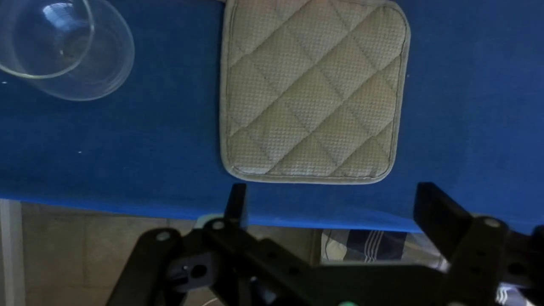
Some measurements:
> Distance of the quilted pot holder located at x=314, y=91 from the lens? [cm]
33.8 cm
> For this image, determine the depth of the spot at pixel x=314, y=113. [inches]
13.5 in
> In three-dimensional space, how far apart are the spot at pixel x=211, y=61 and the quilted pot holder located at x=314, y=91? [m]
0.113 m
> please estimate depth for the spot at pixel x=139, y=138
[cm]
31.9 cm
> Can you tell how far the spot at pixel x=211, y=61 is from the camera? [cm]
32.1 cm
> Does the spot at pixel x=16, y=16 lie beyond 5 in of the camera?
yes
